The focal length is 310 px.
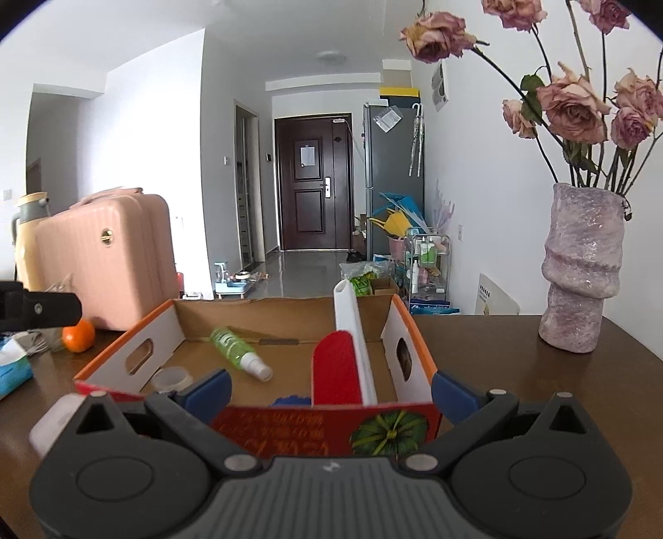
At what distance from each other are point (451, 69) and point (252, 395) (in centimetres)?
203.6

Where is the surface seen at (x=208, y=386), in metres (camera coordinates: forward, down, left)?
(0.107, 0.033, 0.047)

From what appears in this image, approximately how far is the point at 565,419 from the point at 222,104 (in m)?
3.507

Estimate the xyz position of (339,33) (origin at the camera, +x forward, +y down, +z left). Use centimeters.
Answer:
(231.8, -276.1, -7.1)

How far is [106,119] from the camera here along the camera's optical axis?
2247 mm

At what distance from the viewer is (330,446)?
217 mm

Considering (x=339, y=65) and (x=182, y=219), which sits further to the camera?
(x=339, y=65)

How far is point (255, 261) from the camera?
4066 mm

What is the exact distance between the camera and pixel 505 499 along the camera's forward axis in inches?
1.62

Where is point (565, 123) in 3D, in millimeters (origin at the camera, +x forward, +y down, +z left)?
(189, -163, -215)

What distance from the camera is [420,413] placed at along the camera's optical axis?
20.3 cm

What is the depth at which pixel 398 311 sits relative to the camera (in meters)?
0.379

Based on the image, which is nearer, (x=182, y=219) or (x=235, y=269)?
(x=182, y=219)

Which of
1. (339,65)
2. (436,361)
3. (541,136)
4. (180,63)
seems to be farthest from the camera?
(339,65)

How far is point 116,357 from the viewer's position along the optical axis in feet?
0.918

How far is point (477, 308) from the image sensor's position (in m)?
1.351

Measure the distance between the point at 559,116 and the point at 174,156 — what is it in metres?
2.982

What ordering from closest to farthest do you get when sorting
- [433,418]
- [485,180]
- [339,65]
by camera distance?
[433,418]
[485,180]
[339,65]

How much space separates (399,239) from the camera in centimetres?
250.1

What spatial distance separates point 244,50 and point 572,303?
382.2 centimetres

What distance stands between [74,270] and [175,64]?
115.56 inches

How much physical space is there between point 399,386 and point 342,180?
4.526 meters

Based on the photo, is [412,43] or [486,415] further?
[412,43]
